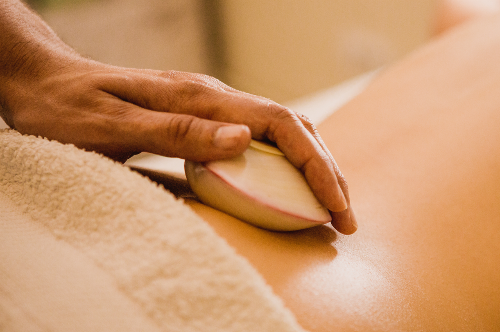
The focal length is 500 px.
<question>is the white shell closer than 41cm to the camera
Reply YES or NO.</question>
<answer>YES.</answer>
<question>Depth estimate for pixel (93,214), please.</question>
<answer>23.0cm.</answer>
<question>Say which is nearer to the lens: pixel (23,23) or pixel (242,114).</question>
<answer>Pixel (242,114).</answer>
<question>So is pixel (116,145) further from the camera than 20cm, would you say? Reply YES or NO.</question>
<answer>YES.</answer>
